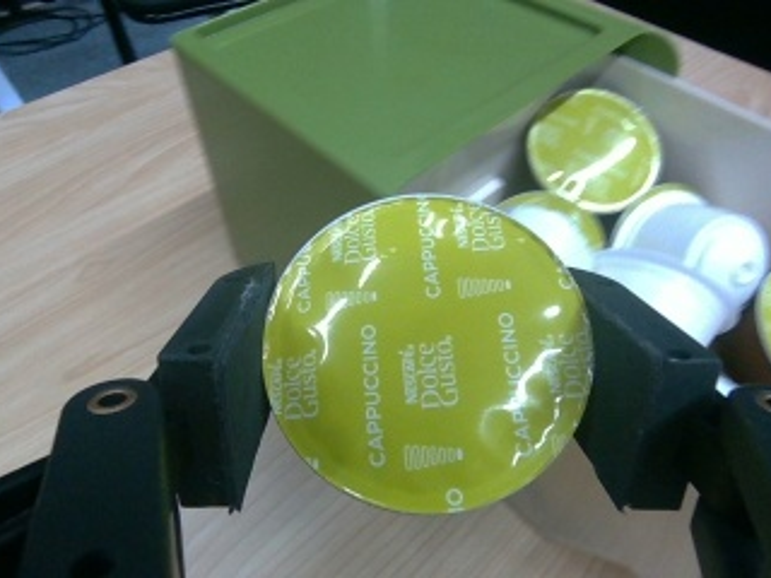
- Any idea how wide the yellow-green foil lid at (x=430, y=331) is, in inches?
- Something like 1.9 inches.
- Looking at this photo, what's the depth of the matte green lid at (x=391, y=78), in inches?
- It's about 7.4 inches away.
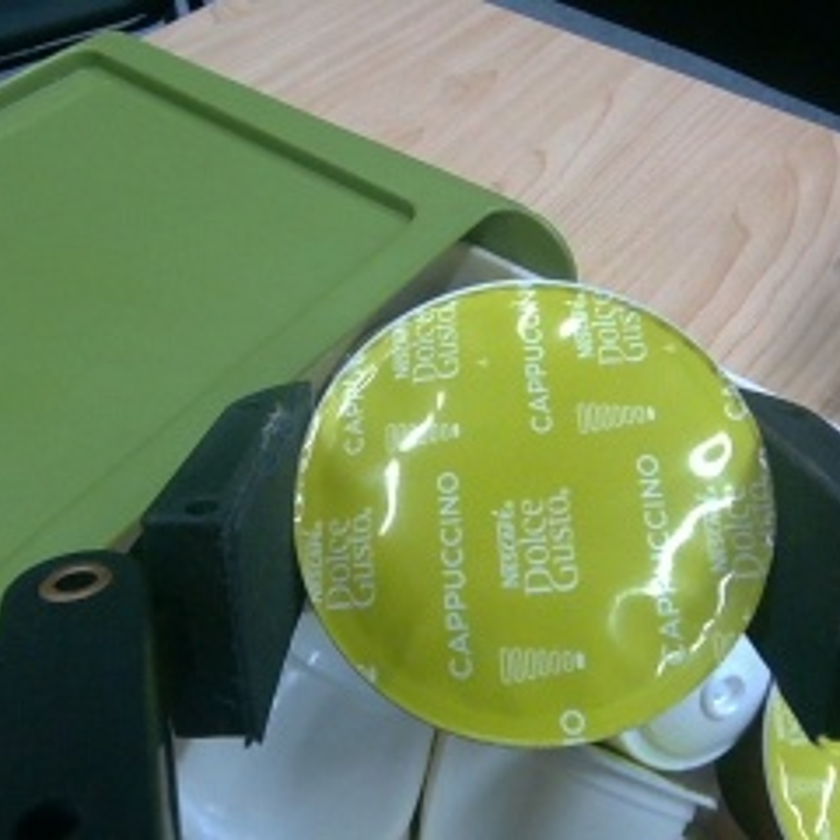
- Looking at this photo, what's the depth of the matte green lid at (x=1, y=306), in inches?
- It's about 5.5 inches away.
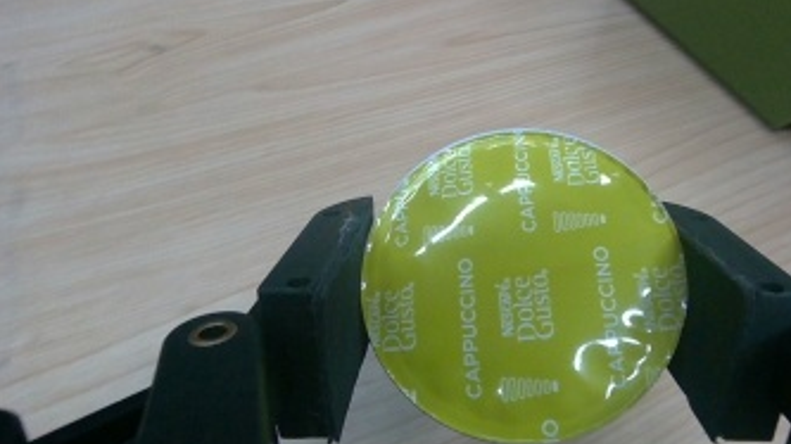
- Looking at this photo, what's the depth of the yellow-green foil lid, in inches?
- It's about 3.0 inches away.
